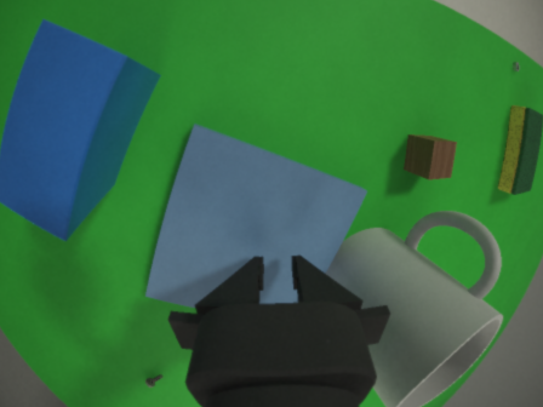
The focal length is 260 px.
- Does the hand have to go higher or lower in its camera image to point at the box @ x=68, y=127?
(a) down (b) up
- b
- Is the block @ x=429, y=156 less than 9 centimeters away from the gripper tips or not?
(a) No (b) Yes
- a
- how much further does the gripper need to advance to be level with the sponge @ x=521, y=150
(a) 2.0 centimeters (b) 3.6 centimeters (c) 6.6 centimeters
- c
